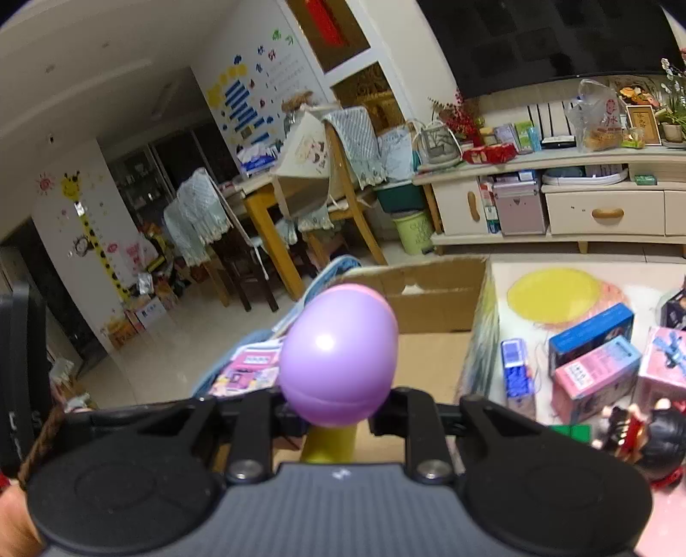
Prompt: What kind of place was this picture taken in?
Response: A lived-in family home

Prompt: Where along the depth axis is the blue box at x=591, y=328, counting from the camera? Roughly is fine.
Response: Judging by eye, the blue box at x=591, y=328 is 22 cm from the camera.

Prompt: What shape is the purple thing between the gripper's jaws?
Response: Rounded, like an egg

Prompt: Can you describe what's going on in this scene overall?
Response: A black gripper is positioned around a purple rounded object with a yellow part below it, in front of an open cardboard box. Small colorful boxes and a toy figure sit off to the right. Behind them is a tiled room with chairs draped in cloth, a low cabinet under a dark screen, and walls decorated with stickers.

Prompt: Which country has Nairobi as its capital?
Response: Nairobi is the capital of Kenya.

